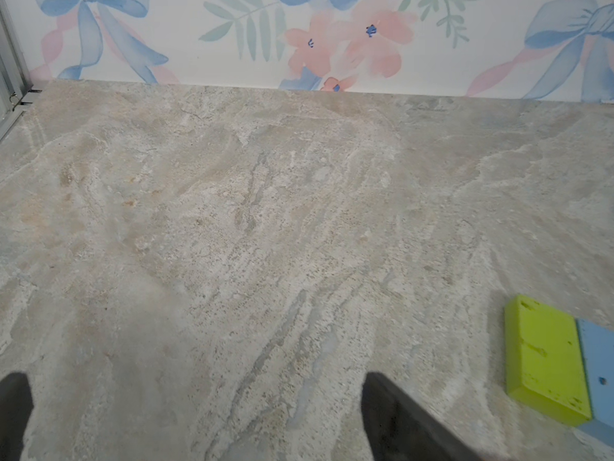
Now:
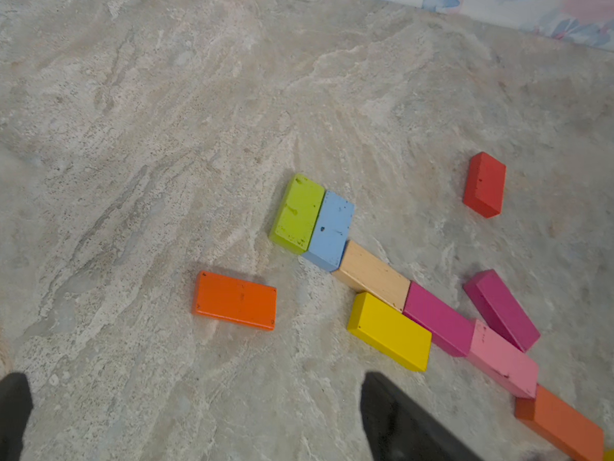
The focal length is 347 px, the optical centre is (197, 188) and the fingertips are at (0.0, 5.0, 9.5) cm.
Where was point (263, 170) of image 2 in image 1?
[461, 293]
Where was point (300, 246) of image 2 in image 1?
[578, 410]
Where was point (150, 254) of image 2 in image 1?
[334, 413]
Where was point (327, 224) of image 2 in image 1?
[607, 372]
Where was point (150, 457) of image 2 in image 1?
out of view
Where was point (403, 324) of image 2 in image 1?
out of view
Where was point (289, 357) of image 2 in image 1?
out of view
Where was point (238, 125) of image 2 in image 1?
[407, 238]
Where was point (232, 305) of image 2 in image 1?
out of view
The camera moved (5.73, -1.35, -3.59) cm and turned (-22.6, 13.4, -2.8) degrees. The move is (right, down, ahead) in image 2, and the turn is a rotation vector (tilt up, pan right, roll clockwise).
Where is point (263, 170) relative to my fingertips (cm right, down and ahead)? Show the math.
In image 1: (461, 293)
Lens distortion: small
Without the rotation = (461, 293) rotated by (22.6, -13.4, 2.8) degrees = (342, 157)
Shift in x = 342 − 263 = 79 px
Pixels from centre = 342 − 197 = 145 px
Depth = (focal length × move right − pixels from centre × move ahead) / shift = (347 × 5.73 − 145 × (-3.59)) / 79 = (1988.31 − (-520.55)) / 79 = 2508.86 / 79 = 31.8 cm
Right of the camera = (x − centre x) × depth / focal length = (263 − 197) × 31.8 / 347 = 6.0 cm
Down from the camera = (y − centre y) × depth / focal length = (170 − 188) × 31.8 / 347 = -1.6 cm
From the fingertips = (right, down, depth) − fingertips = (6.0, -1.6, 31.8) − (0.0, 5.0, 9.5) = (6.0, -6.6, 22.3) cm
Between the fingers? no
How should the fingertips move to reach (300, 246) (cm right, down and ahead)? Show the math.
In image 1: (578, 410)
Lens distortion: small
Without the rotation = (578, 410) rotated by (22.6, -13.4, 2.8) degrees = (394, 239)
Shift in x = 394 − 300 = 94 px
Pixels from centre = 394 − 197 = 197 px
Depth = (focal length × move right − pixels from centre × move ahead) / shift = (347 × 5.73 − 197 × (-3.59)) / 94 = (1988.31 − (-707.23)) / 94 = 2695.54 / 94 = 28.7 cm
Right of the camera ≈ 8.6 cm
Down from the camera ≈ 4.4 cm
From the fingertips = (right, down, depth) − fingertips = (8.6, 4.4, 28.7) − (0.0, 5.0, 9.5) = (8.6, -0.6, 19.2) cm
Between the fingers? no
